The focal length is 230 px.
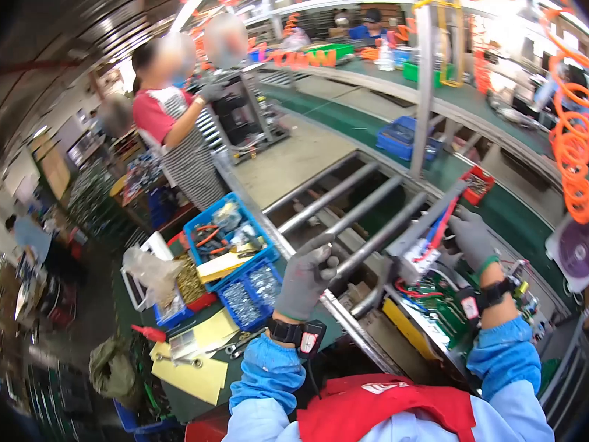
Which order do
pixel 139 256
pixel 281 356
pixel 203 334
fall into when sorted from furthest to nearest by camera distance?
1. pixel 203 334
2. pixel 139 256
3. pixel 281 356

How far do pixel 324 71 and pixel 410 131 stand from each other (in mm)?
522

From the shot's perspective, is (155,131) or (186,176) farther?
(186,176)

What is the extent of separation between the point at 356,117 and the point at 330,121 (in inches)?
7.21

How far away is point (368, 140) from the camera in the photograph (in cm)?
118.3

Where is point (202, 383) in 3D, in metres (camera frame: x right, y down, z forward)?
(-0.300, 0.525, 0.548)

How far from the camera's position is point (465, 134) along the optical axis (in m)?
1.935

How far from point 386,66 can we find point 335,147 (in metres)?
0.531

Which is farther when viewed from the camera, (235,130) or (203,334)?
(235,130)

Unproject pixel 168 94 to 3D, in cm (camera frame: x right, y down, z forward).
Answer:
(-68.7, -67.7, 94.3)

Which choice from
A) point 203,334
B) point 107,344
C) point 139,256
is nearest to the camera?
point 139,256

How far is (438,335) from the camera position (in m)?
0.339

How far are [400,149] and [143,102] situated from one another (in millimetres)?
1261

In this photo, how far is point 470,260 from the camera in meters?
0.299

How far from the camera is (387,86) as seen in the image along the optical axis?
713 millimetres

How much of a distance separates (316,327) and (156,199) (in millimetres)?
1995

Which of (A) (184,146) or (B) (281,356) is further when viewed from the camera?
(A) (184,146)

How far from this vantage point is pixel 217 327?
68.1cm

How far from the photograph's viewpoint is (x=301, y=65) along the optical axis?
90.8 cm

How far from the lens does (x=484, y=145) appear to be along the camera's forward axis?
4.644 feet

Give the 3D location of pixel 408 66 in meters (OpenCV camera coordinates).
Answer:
(0.467, -0.632, 0.677)

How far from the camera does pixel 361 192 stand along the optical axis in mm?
1958

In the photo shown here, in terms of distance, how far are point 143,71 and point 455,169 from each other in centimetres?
177.6
